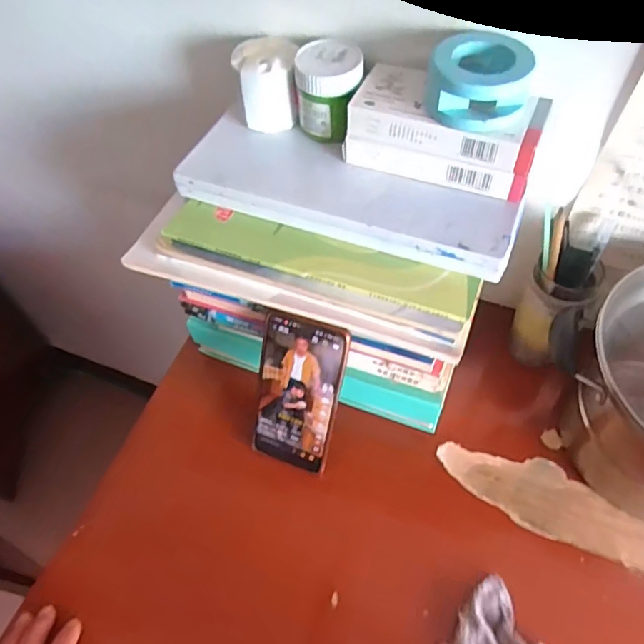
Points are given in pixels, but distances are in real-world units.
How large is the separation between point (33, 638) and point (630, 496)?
53.7 centimetres

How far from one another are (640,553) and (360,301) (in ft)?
1.145

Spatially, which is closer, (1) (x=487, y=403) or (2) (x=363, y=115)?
(2) (x=363, y=115)

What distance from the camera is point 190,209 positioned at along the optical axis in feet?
1.523

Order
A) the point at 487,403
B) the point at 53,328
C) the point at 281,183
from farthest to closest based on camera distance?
1. the point at 53,328
2. the point at 487,403
3. the point at 281,183

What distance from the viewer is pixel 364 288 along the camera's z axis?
0.406 m

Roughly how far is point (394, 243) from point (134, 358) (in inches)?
56.22

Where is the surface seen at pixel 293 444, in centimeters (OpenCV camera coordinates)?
(-2.8, 11.8, 51.5)

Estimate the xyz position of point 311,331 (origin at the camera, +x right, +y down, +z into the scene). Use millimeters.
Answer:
(-9, 8, 455)

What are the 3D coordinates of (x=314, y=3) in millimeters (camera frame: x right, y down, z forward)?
(-18, -763, 1284)

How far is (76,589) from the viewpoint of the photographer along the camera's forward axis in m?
0.481

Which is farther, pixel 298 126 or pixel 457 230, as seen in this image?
pixel 298 126

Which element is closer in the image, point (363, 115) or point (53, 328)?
point (363, 115)

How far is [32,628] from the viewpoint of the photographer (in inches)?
17.53

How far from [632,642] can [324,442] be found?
0.301 metres

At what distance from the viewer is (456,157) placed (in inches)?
16.32

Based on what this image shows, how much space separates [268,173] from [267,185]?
12 millimetres

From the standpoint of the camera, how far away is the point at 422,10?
1.200 metres

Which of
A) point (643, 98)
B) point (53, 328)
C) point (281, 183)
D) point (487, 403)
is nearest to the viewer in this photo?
point (643, 98)

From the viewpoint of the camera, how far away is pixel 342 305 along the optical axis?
1.352ft

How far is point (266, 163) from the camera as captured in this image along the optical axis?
49.1cm

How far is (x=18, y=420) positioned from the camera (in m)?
1.505

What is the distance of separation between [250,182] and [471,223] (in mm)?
199
